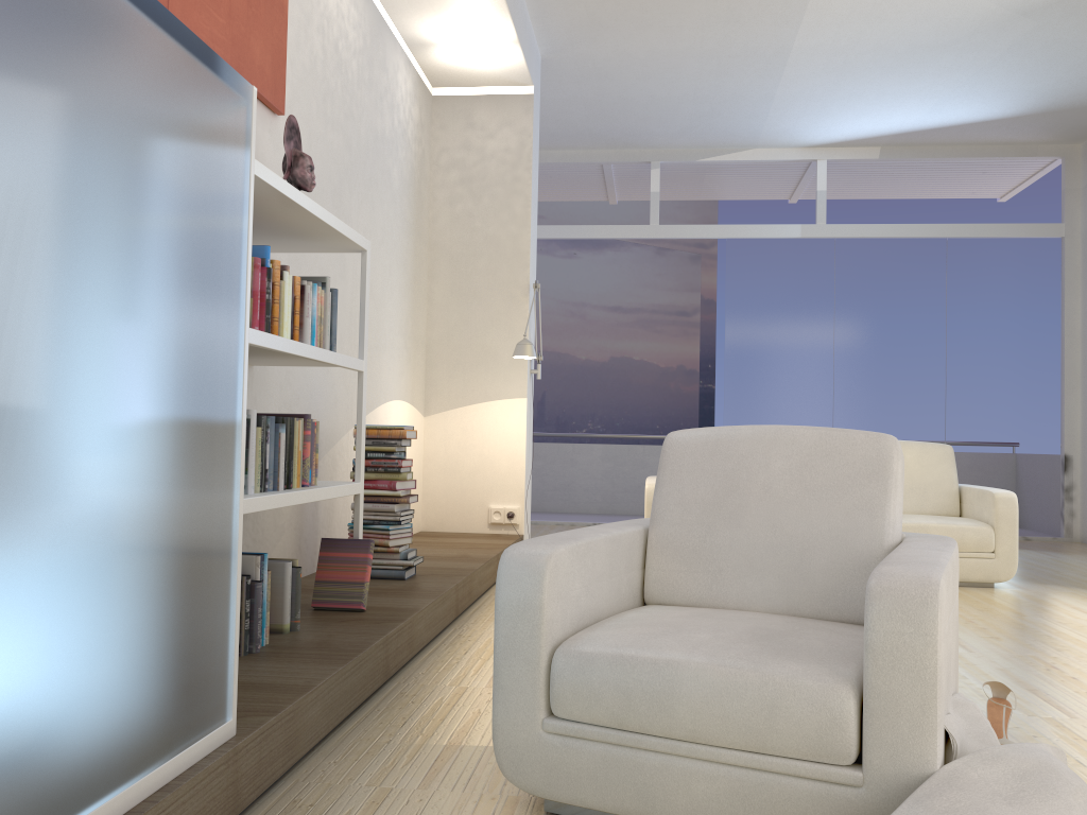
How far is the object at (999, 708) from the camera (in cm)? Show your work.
Edge pixels: (996, 681), (1005, 744)
Real size ≈ 17.4 cm
Size in the image = √((1005 - 996)² + (744 - 681)²) = 64 px
Focal length ≈ 940 px
Distance = focal length × real size / size in the image = 940 × 17.4 / 64 = 255.6 cm
